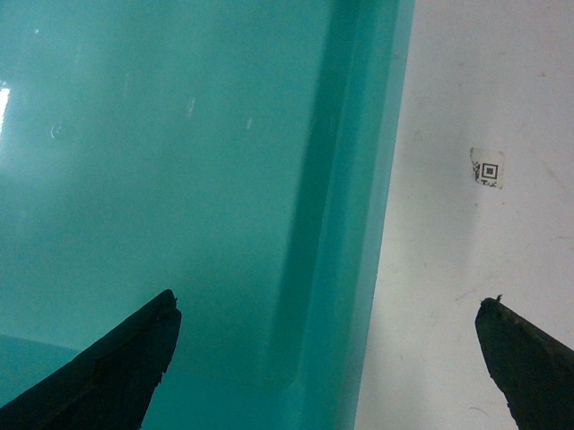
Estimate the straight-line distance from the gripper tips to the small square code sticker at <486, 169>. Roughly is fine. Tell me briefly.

Measured from the fingertips, the small square code sticker at <486, 169> is 14 centimeters away.

